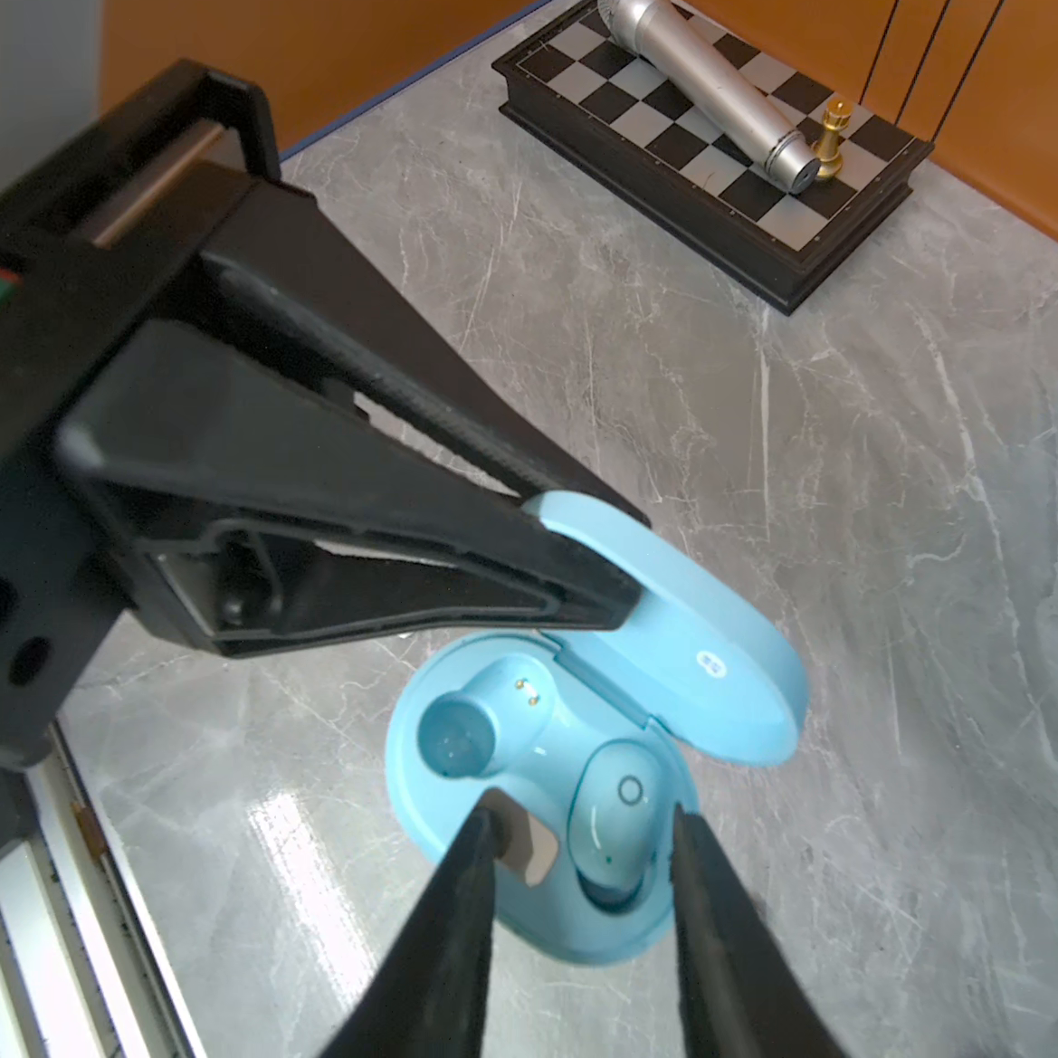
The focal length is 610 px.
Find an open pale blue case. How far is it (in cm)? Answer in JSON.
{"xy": [551, 725], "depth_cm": 10.9}
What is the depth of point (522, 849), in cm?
9.6
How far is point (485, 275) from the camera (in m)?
0.47
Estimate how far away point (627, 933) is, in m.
0.09
